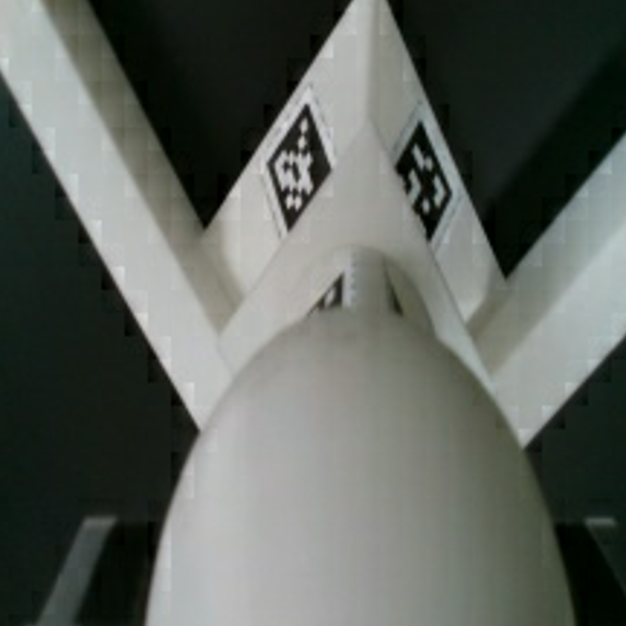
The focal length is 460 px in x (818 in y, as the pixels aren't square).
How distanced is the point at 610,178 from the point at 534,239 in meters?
0.03

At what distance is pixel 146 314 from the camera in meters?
0.17

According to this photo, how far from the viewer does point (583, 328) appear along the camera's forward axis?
155mm

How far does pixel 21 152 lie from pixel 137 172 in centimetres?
6.5

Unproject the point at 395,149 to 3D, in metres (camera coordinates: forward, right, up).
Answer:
(0.160, 0.029, 0.032)

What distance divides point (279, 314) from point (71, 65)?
8.8 cm

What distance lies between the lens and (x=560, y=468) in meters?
0.20

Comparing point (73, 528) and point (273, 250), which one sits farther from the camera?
point (73, 528)

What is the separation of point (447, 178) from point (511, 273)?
4.0cm

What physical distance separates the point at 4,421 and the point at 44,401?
22 millimetres

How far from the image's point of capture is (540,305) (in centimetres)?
16.0

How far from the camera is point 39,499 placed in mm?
221

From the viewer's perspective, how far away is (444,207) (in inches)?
6.58

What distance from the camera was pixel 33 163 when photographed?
190 millimetres

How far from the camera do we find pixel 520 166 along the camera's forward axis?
177 mm

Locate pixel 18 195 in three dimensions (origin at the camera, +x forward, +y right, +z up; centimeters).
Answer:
(19.3, -12.3, 2.8)

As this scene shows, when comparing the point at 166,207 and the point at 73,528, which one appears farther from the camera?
the point at 73,528

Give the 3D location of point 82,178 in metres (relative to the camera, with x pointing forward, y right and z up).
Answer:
(0.158, -0.079, 0.026)

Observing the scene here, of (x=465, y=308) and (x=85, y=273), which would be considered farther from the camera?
(x=85, y=273)

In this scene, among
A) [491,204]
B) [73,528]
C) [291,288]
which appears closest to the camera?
[291,288]

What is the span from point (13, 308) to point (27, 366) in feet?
0.05

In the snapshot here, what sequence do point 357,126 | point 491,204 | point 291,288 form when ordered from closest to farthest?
point 291,288
point 357,126
point 491,204

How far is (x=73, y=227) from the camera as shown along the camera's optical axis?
0.19 m
